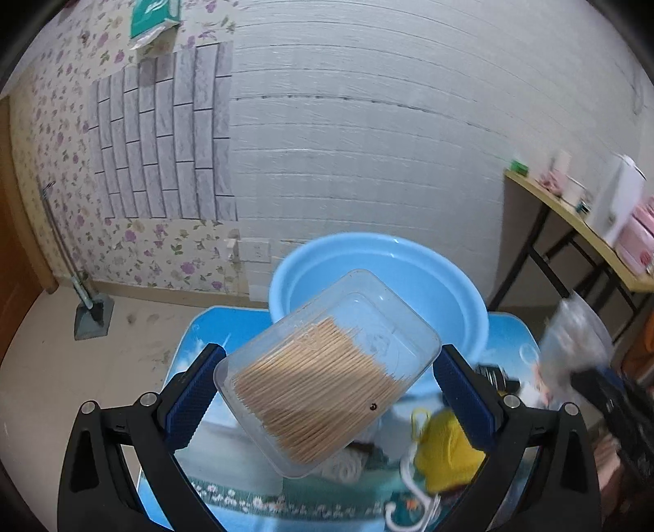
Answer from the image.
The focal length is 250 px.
Is the distance from the camera to the spot at x=515, y=359 smaller than the distance from the camera to the spot at x=303, y=312? Answer in JSON.
=> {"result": false}
Taking 4.6 inches as the threshold, is the spot at x=465, y=306 beyond it from the camera? Answer in JSON.
=> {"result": true}
Depth reading at the spot at x=234, y=148? [inches] Roughly is fine. Answer in JSON.
=> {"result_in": 25}
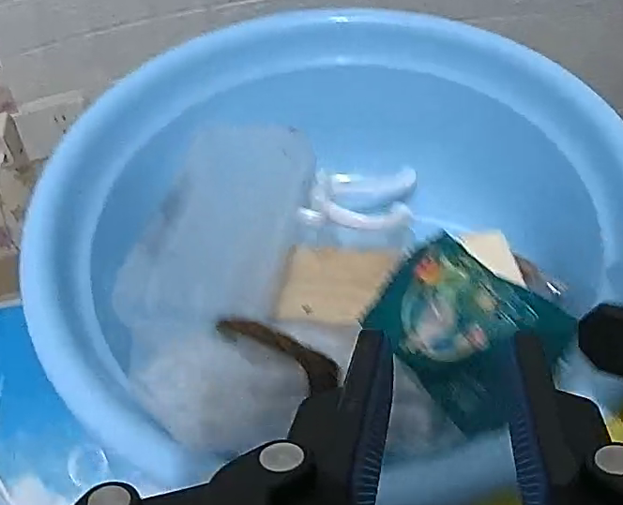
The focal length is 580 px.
Is the distance from the camera to the spot at x=503, y=197 smaller than the distance from the camera to the spot at x=93, y=419? Answer in JSON.
=> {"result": false}
Taking 18 inches as the threshold, is the spot at x=367, y=54 beyond it from the camera? Answer in JSON.
=> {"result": false}
Depth reading at the spot at x=10, y=274? [inches] Roughly is fine. Answer in JSON.
=> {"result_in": 37}
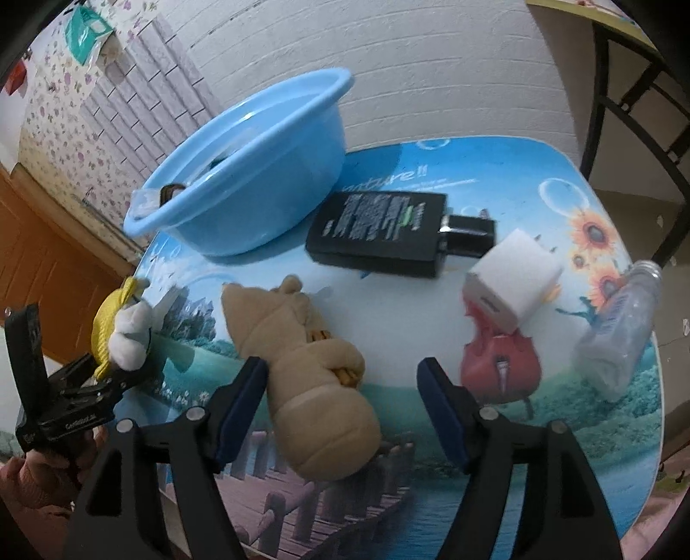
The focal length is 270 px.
Is the distance from the camera to the spot at x=440, y=279 smaller than the distance from the camera to the spot at x=528, y=415? Answer in JSON.
=> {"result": false}
Taking 51 inches as the threshold, is the spot at x=258, y=89 beyond it from the camera? Answer in JSON.
=> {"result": false}
Depth reading at the spot at x=536, y=244? [inches] Roughly is fine. Answer in JSON.
=> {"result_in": 4}
